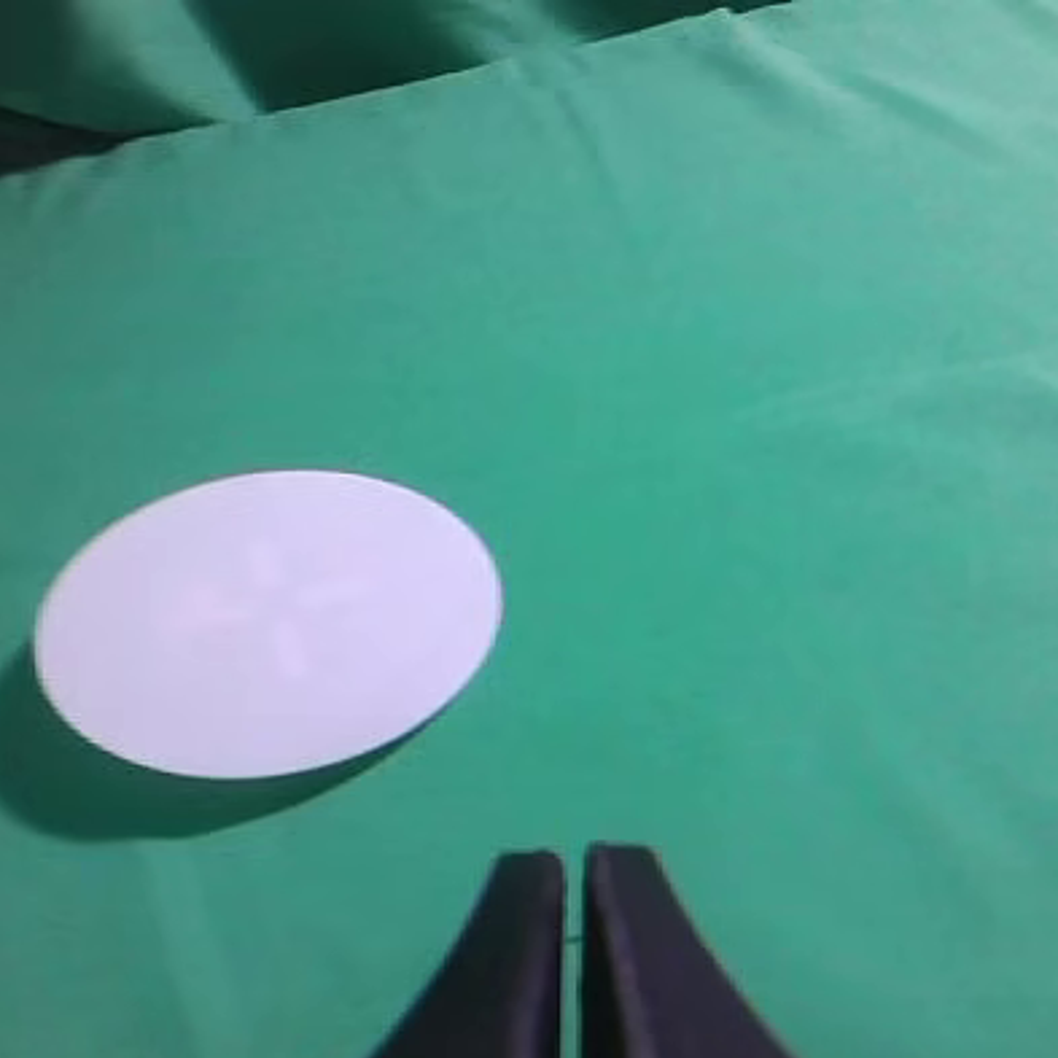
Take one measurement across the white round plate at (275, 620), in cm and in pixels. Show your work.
True size ≈ 12.1 cm
Edge pixels: (39, 624), (496, 624)
Size in the image = 496 - 39 = 457 px
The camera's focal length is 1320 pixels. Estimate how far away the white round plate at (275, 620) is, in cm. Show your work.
Depth = focal length * true size / size in the image = 1320 * 12.1 / 457 = 34.9 cm
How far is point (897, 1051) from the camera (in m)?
0.24
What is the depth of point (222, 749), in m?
0.32
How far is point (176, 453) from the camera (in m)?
0.44
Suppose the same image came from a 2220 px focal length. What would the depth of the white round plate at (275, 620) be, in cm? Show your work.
Depth = focal length * true size / size in the image = 2220 * 12.1 / 457 = 58.8 cm
